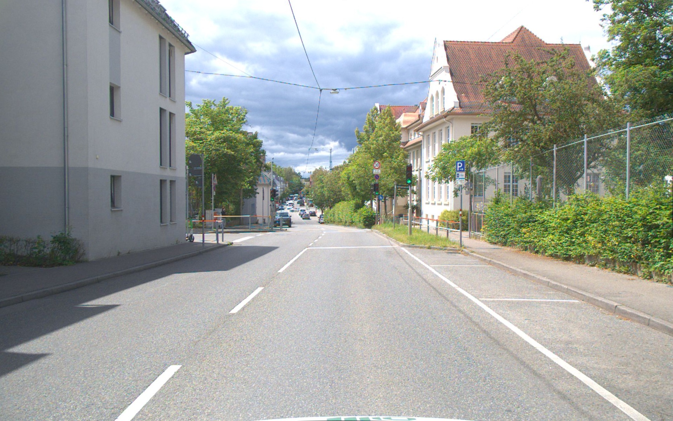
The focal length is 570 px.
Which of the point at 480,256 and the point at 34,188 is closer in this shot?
the point at 34,188

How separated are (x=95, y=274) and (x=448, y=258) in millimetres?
10991

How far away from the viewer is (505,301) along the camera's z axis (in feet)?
32.3

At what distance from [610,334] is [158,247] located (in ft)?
61.9

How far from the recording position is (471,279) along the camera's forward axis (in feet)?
43.6

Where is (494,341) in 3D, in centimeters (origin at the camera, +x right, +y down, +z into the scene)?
(184, 154, 683)

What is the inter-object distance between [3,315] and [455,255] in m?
14.7

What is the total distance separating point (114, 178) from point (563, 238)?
47.2 feet

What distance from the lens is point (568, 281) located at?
1174 cm

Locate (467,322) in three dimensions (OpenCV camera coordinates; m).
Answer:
(1.77, 1.54, 7.97)

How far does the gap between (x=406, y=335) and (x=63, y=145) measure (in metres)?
13.7

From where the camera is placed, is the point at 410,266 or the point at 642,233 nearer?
the point at 642,233

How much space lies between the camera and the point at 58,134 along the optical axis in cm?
1680

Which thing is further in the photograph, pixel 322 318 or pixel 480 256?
pixel 480 256

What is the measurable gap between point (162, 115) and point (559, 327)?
66.1ft

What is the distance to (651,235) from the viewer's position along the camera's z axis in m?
11.8

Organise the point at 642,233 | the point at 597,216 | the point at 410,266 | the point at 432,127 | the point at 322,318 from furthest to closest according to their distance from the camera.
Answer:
the point at 432,127 → the point at 410,266 → the point at 597,216 → the point at 642,233 → the point at 322,318

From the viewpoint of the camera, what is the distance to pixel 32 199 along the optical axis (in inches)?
645

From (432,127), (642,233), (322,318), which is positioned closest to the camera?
(322,318)

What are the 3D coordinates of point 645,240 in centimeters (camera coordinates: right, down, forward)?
(651, 68, 1213)

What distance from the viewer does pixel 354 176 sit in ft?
156

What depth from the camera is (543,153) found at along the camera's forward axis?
759 inches

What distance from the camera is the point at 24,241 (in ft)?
55.4
